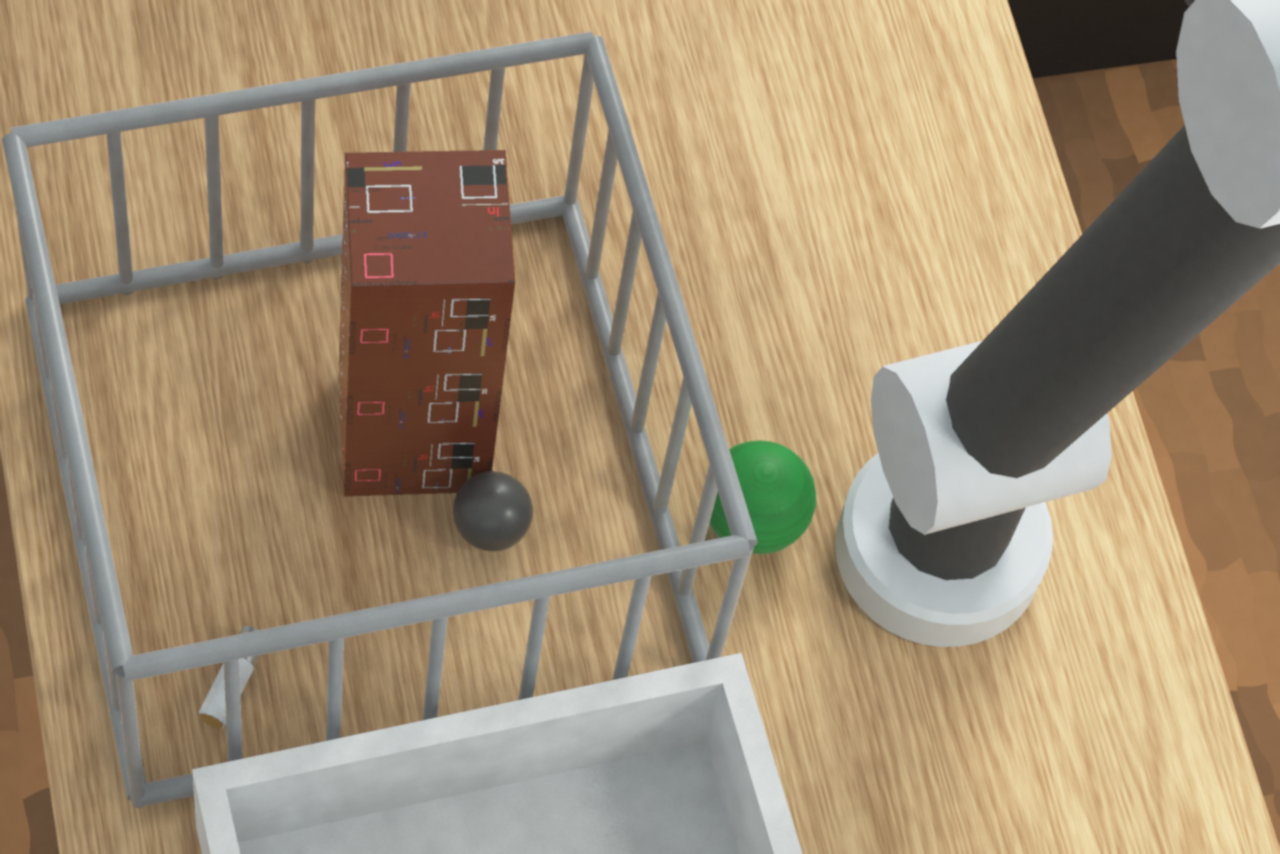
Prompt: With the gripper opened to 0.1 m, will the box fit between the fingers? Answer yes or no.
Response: yes

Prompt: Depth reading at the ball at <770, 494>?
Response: approximately 1.58 m

